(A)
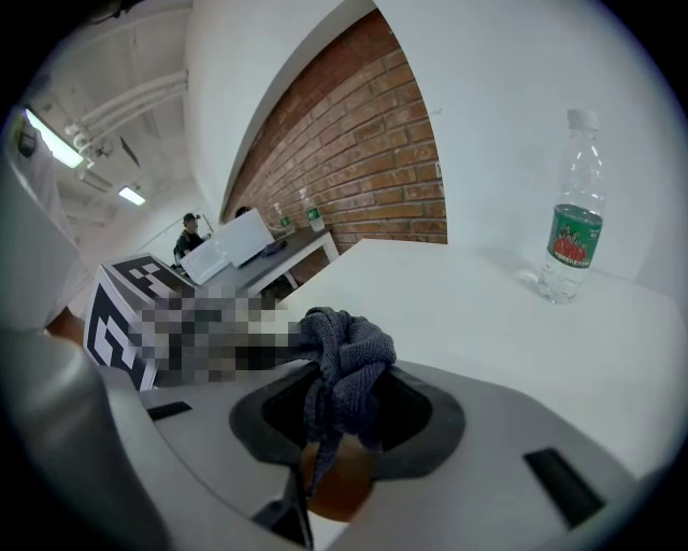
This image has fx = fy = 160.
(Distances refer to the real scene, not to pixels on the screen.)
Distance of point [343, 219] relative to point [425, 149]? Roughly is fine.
Around 18 inches

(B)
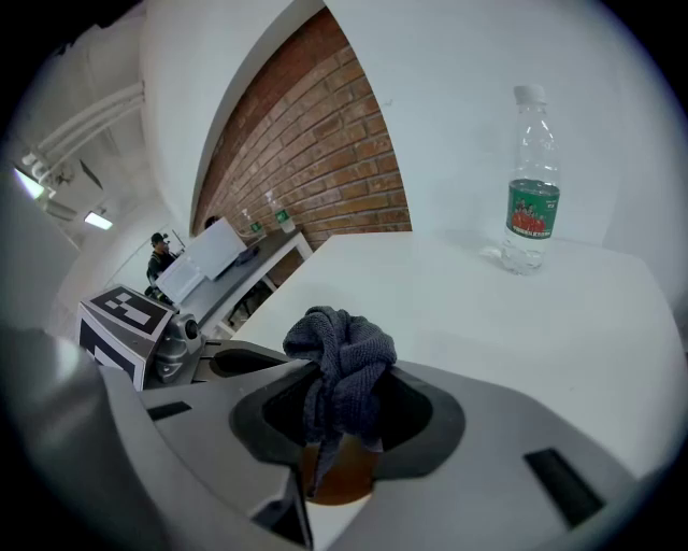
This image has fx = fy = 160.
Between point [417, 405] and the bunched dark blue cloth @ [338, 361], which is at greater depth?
The bunched dark blue cloth @ [338, 361]

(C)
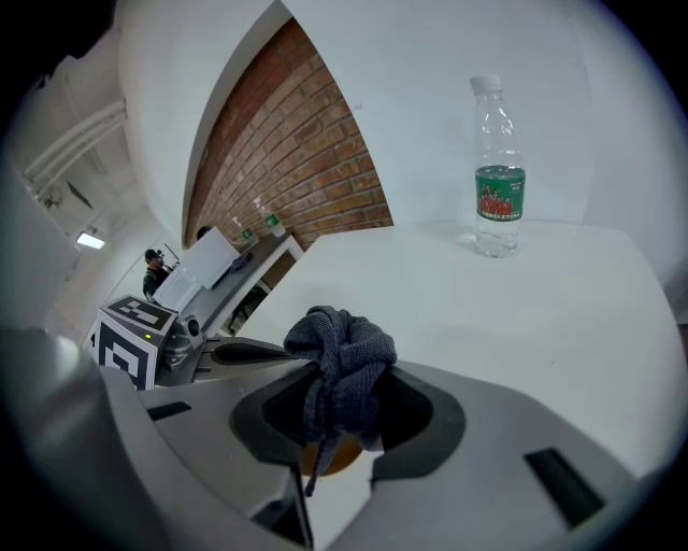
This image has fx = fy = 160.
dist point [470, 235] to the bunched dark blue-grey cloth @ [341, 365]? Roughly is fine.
Around 11 inches

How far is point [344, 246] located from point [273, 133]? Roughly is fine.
Around 21 inches

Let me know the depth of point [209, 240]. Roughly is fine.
Around 29 inches

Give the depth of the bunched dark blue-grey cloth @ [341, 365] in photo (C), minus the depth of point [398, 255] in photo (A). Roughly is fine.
-10 inches

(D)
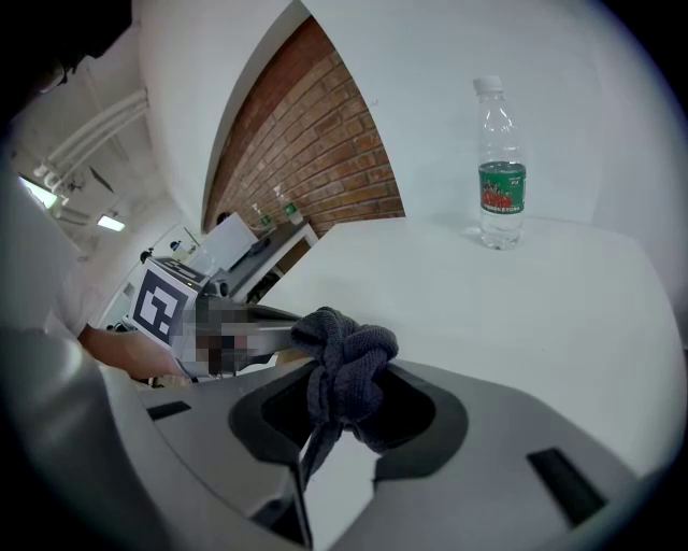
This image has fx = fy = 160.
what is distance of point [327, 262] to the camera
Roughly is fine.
Around 15 inches

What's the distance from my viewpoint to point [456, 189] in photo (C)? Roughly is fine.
Around 9 inches

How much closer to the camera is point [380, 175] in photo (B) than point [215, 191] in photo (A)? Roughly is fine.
47 inches

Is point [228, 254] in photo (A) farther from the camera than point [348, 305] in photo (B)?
Yes

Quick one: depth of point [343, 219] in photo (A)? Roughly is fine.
Around 29 inches

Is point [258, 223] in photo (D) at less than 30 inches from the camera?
No

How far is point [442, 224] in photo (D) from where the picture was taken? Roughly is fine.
Around 11 inches

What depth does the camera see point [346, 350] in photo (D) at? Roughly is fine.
Around 3 inches

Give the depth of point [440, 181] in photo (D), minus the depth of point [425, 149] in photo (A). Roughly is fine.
-4 inches

